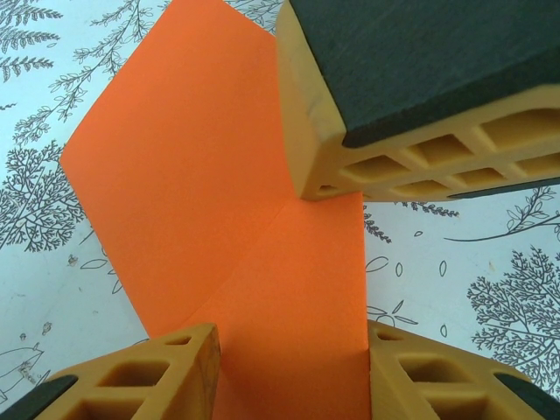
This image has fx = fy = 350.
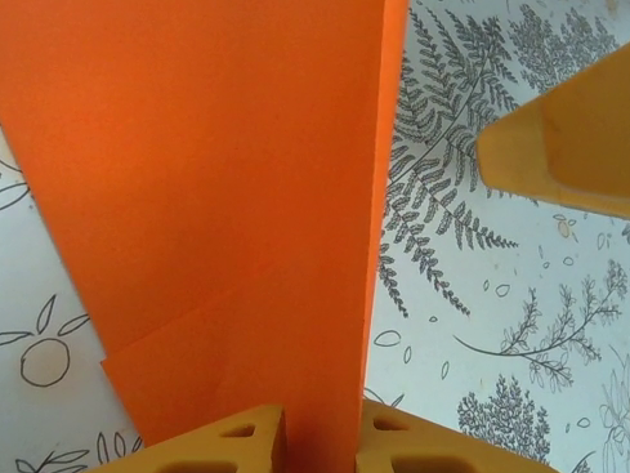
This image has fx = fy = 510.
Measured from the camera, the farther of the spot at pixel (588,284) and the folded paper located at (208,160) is the spot at pixel (588,284).
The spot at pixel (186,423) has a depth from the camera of 9.7 centimetres.
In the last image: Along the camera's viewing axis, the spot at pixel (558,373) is 18.3 centimetres out.
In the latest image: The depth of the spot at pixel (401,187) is 15.9 centimetres.
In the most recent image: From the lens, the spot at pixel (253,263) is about 10.9 centimetres away.
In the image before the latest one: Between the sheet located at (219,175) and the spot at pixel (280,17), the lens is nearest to the spot at pixel (280,17).
